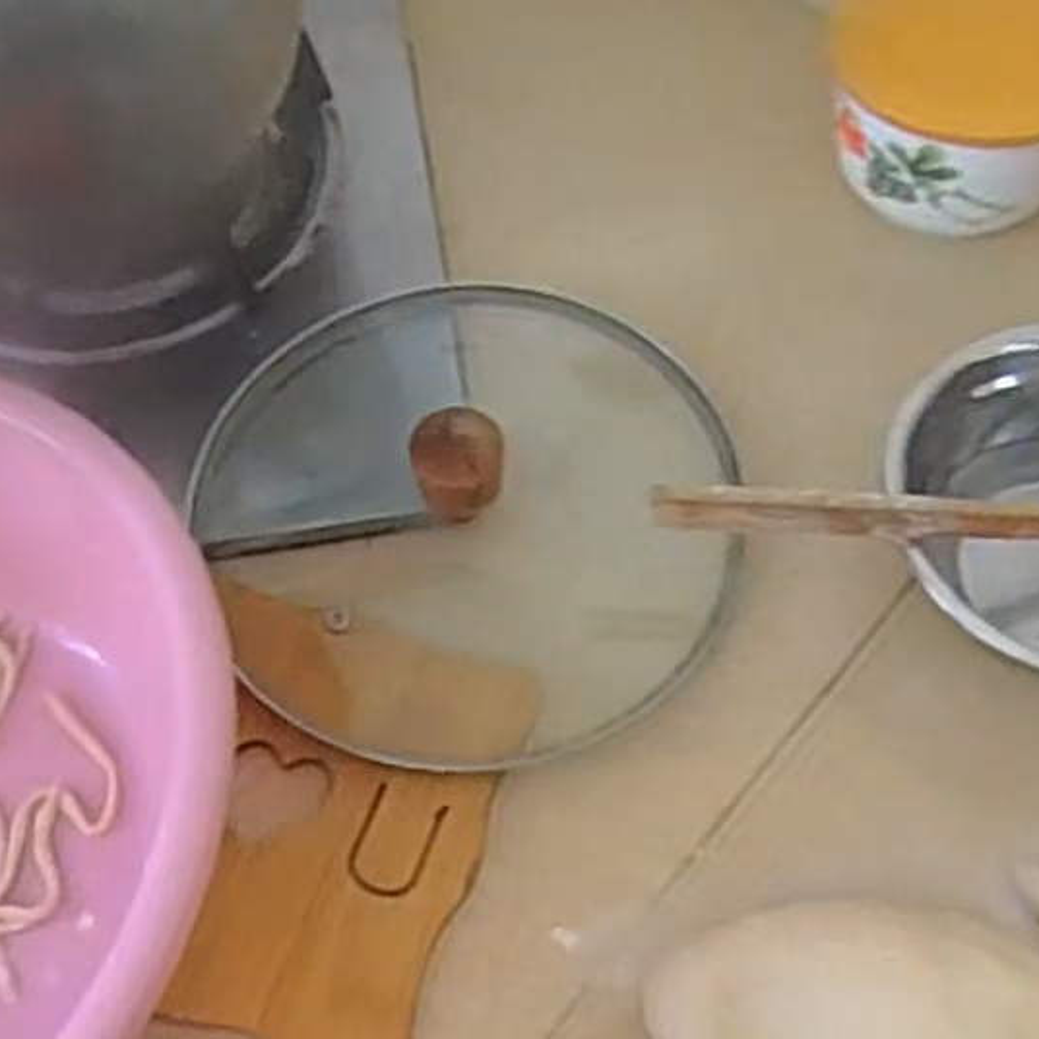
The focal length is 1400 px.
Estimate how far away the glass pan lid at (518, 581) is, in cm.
55.4
